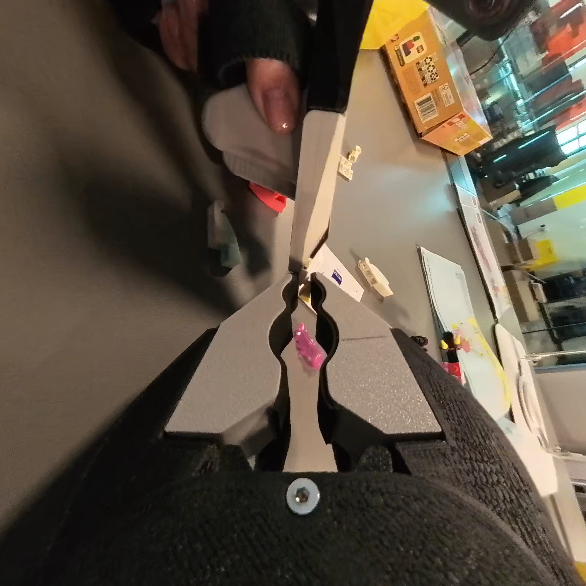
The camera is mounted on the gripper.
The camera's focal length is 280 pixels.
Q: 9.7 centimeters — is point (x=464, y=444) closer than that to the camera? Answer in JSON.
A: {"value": true}
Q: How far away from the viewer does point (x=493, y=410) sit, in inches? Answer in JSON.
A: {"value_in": 11.0}
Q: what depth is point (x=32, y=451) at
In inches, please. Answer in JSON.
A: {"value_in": 3.2}
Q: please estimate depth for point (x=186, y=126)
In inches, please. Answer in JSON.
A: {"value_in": 5.9}
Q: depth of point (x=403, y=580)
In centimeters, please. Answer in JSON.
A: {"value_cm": 3.9}
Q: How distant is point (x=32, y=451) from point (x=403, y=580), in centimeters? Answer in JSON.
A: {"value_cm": 9.9}
